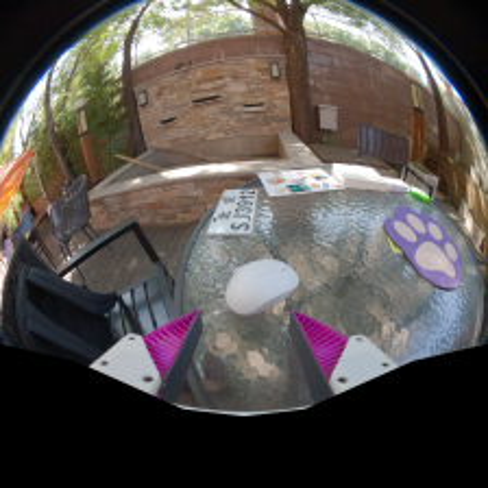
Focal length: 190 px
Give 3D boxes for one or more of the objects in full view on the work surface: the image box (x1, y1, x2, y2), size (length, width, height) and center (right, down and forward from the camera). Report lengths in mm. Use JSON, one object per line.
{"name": "white computer mouse", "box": [224, 259, 298, 316], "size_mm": [88, 58, 34], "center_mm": [21, 54, 230]}

